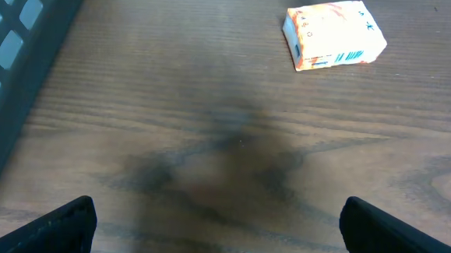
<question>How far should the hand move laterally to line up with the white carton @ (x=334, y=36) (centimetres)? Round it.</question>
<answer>Right: 10 cm</answer>
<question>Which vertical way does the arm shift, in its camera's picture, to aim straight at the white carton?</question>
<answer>Up</answer>
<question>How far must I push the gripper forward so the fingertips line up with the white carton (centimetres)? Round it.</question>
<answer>15 cm</answer>
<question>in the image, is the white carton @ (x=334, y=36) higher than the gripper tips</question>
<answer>Yes</answer>
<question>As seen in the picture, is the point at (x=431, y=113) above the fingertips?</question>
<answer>Yes</answer>
